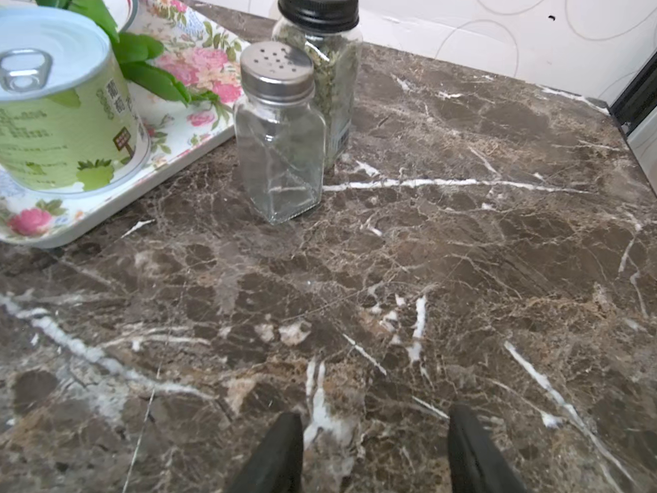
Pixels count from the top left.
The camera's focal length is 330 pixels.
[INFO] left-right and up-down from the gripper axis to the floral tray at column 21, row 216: left by 19.0 cm; up by 1.5 cm
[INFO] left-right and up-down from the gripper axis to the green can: left by 16.5 cm; up by 8.3 cm
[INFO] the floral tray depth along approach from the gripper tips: 10.7 cm
